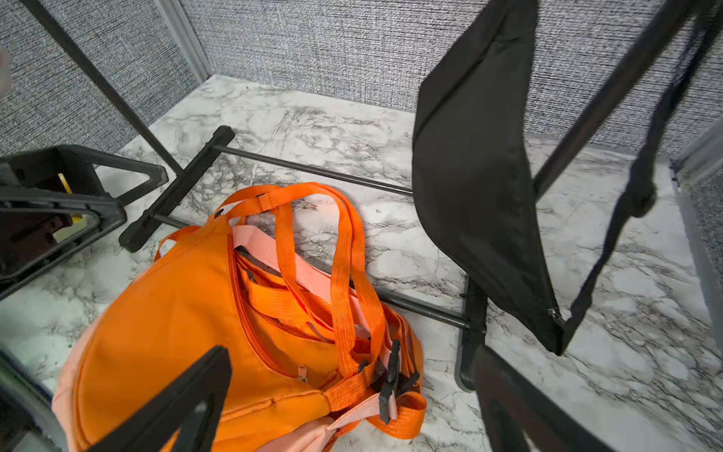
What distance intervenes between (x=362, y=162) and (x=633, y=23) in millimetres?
463

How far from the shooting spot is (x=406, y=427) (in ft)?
0.82

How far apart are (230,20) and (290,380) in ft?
2.65

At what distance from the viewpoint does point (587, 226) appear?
1.340ft

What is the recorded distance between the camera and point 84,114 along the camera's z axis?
1.988 feet

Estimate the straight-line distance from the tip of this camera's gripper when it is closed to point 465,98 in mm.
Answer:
213

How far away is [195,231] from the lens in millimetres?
419

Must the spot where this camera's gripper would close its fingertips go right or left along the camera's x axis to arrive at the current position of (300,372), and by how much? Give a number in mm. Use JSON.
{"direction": "left", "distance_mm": 57}

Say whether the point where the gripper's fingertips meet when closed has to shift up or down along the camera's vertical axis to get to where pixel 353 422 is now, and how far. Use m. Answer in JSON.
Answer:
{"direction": "down", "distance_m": 0.133}

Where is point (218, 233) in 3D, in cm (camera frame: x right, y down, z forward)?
(-20.7, 2.0, 38.9)

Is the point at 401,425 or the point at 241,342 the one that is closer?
the point at 401,425

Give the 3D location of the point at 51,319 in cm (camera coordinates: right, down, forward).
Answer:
(-47.7, 14.8, 40.0)

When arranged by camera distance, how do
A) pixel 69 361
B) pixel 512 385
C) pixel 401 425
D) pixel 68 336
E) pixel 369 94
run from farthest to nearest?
pixel 369 94, pixel 68 336, pixel 69 361, pixel 401 425, pixel 512 385

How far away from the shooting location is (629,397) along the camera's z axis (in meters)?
0.29

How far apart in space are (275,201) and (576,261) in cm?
48.7

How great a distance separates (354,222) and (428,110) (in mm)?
222

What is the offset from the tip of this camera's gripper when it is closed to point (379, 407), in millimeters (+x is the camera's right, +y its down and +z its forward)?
(25, 120, 151)

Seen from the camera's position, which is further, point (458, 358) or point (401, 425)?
point (458, 358)

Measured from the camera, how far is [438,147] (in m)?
0.27

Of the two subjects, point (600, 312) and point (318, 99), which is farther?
point (318, 99)

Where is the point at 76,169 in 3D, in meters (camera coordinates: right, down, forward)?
(-0.234, -0.039, 0.214)

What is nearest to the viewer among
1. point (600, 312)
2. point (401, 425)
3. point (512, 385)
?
point (512, 385)

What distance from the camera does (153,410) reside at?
65 mm

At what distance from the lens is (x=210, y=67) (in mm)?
819

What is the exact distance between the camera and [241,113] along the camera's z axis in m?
0.67

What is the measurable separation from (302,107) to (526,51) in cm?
57.8

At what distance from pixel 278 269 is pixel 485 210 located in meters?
0.29
